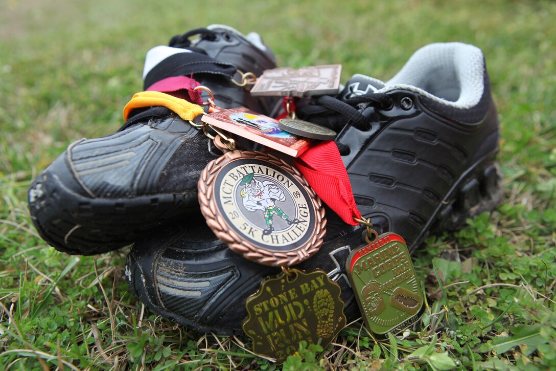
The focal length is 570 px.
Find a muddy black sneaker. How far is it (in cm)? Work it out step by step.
Position in the image: (387, 171)
Endpoints: (156, 310), (490, 99)
Size in the image = √((490 - 156)² + (310 - 99)²) = 395 px
Real size ≈ 23.0 cm
Depth = focal length · real size / size in the image = 570 · 23.0 / 395 = 33.2 cm
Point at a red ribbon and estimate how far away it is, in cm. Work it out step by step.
Position in the image: (329, 179)
Endpoints: (310, 147), (355, 225)
Size in the image = √((355 - 310)² + (225 - 147)²) = 90 px
Real size ≈ 4.9 cm
Depth = focal length · real size / size in the image = 570 · 4.9 / 90 = 31.0 cm
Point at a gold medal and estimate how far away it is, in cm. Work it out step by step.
Position in the image: (385, 284)
Endpoints: (371, 230), (396, 332)
Size in the image = √((396 - 371)² + (332 - 230)²) = 105 px
Real size ≈ 5.7 cm
Depth = focal length · real size / size in the image = 570 · 5.7 / 105 = 30.9 cm
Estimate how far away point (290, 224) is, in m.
0.292
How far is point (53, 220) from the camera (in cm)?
26.7
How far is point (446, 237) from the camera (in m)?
0.380
